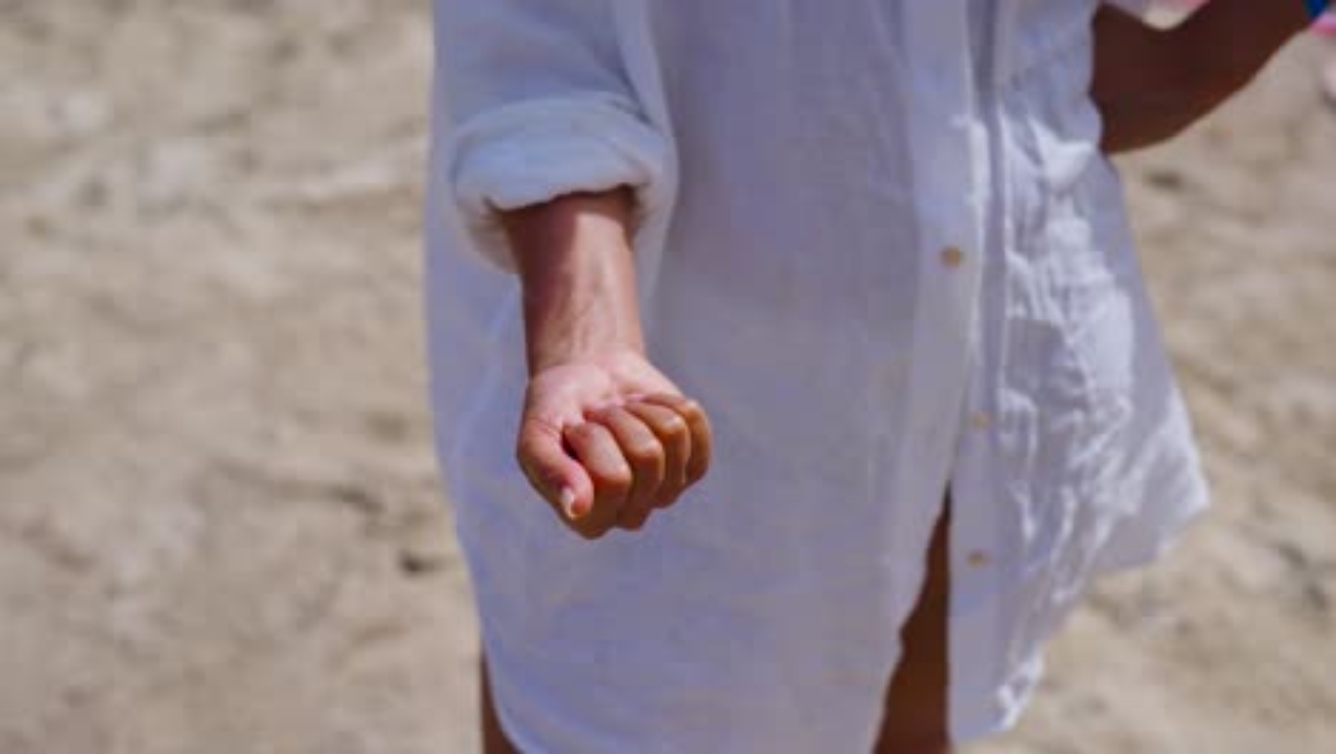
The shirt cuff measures 0.1 meters across.
